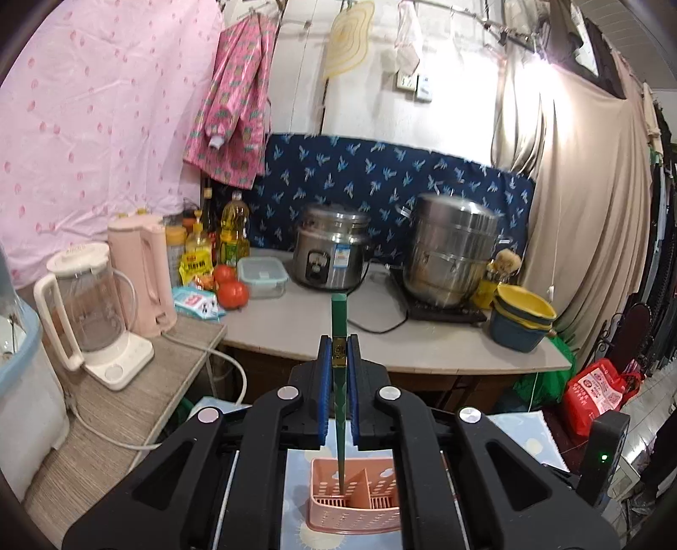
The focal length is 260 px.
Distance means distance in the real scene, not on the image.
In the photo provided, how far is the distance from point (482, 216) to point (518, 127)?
2.183 ft

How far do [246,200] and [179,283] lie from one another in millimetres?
520

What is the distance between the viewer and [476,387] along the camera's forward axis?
2.438 feet

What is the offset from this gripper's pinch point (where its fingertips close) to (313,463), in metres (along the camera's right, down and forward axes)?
(-0.026, 0.163, 0.089)

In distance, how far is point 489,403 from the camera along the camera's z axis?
0.80 metres

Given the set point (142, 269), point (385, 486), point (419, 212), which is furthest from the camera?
point (419, 212)

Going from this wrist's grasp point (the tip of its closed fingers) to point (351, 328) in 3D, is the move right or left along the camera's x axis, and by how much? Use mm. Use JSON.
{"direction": "right", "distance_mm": 35}

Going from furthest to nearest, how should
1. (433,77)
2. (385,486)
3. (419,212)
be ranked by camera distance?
(433,77)
(419,212)
(385,486)

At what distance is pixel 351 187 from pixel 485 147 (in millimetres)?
697

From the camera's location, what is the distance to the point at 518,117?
790 mm

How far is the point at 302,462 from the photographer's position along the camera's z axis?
33.8 centimetres

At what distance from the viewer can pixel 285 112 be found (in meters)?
0.97

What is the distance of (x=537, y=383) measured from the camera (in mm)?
717

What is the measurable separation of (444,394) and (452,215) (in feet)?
2.00

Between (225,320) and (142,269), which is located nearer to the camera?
(142,269)

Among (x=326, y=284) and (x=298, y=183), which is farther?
(x=298, y=183)

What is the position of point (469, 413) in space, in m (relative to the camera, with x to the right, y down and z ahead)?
(0.039, 0.041, 0.062)

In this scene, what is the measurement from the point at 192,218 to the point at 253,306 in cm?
45.0

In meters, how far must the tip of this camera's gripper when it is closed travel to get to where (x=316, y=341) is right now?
0.49

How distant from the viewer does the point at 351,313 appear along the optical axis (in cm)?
75.0

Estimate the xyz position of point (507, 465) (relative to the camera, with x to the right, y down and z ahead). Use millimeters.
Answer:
(44, 50, 43)

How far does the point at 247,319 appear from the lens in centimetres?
64.1

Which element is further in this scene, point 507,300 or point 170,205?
point 170,205

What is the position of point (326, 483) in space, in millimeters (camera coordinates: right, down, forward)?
(-16, 260, 246)

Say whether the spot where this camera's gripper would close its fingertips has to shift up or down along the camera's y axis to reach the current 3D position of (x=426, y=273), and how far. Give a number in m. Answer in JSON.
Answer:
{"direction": "up", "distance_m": 0.038}

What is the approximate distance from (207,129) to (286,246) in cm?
61.2

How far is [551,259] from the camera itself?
0.84m
